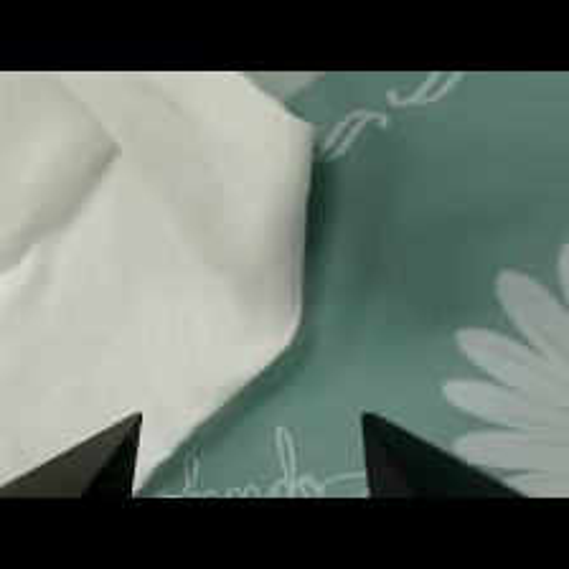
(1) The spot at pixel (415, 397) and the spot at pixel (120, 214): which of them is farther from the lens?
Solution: the spot at pixel (120, 214)
